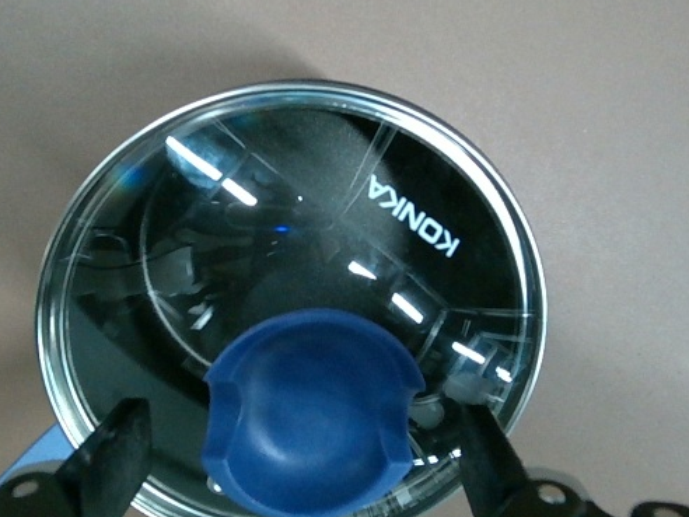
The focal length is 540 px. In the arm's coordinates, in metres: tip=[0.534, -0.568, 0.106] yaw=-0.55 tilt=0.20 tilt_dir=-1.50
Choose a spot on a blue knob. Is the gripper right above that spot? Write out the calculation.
Blue knob: at (308, 414)
Going straight down, the gripper lands at: (306, 435)
Gap right in the picture ~ 0.001 m
Gap up in the picture ~ 0.019 m
Picture right, in the arm's axes = (cos(yaw), sin(yaw)) = (cos(-0.55), sin(-0.55)) = (0.853, -0.523)
Picture up, in the arm's axes = (-sin(yaw), cos(yaw)) = (0.523, 0.853)
Move = gap right * picture right + gap up * picture up = 0.001 * (0.853, -0.523) + 0.019 * (0.523, 0.853) = (0.011, 0.016) m
Goal = tip + move = (0.534, -0.568) + (0.011, 0.016) = (0.545, -0.552) m
Distance to move = sqrt(0.011**2 + 0.016**2) = 0.019 m
Lined up (within 0.02 m)? 0.019 < 0.02, so yes
